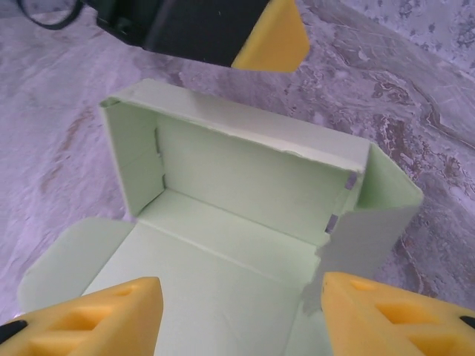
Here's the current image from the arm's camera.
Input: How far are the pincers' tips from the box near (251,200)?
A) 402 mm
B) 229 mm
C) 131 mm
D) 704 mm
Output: C
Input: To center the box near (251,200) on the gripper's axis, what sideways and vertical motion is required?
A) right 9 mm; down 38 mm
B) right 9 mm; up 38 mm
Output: A
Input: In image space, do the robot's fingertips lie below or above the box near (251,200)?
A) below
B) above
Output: A
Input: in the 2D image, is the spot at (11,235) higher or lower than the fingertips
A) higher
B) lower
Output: A
